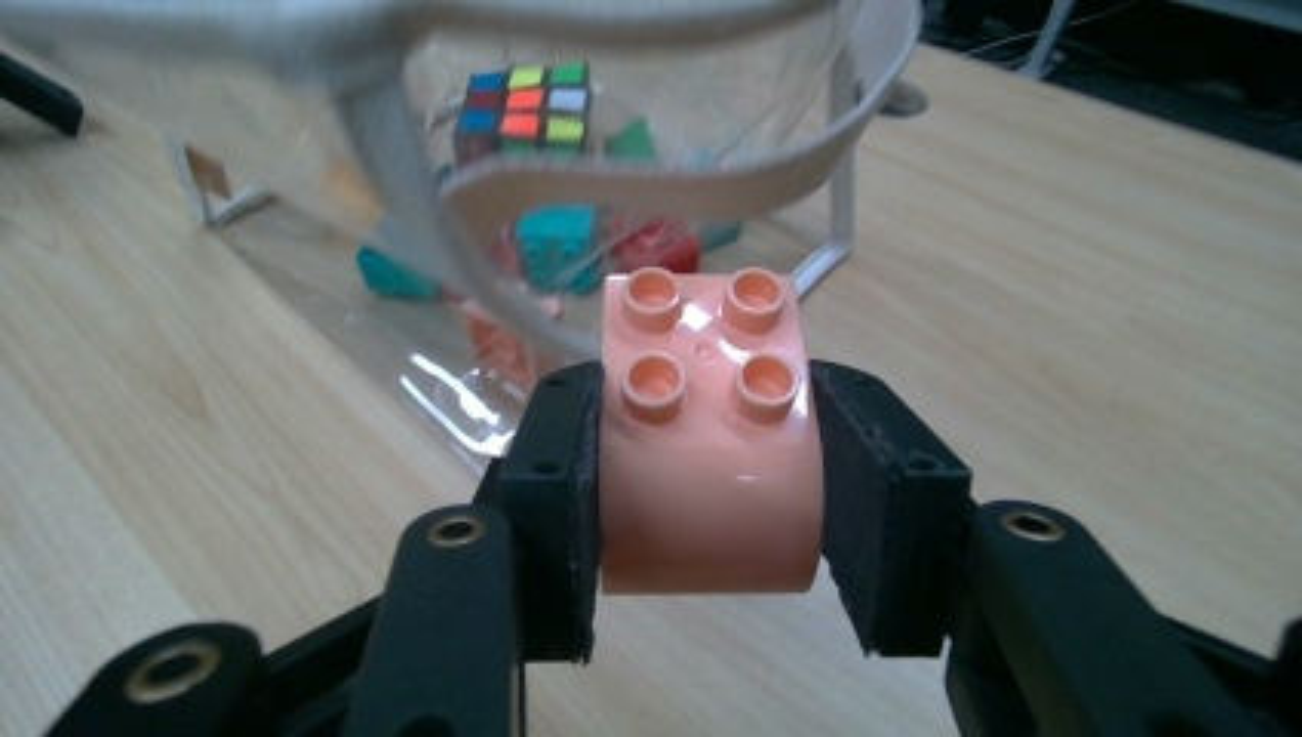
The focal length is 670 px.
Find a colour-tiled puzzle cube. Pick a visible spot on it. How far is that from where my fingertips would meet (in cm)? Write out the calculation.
Where the fingertips would meet: pixel (702, 419), depth ≈ 11.2 cm
Colour-tiled puzzle cube: pixel (526, 102), depth ≈ 28.7 cm
Ahead = object depth − fingertip depth = 28.7 − 11.2 = 17.5 cm
Right of the fingertips ≈ -6.1 cm
Down from the fingertips ≈ -12.4 cm
Straight-line distance = √(ahead² + right² + down²) = √(17.5² + (-6.1)² + (-12.4)²) = 22.3 cm
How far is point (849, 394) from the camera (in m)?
0.088
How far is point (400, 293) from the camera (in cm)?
28.7
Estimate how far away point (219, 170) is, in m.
0.290
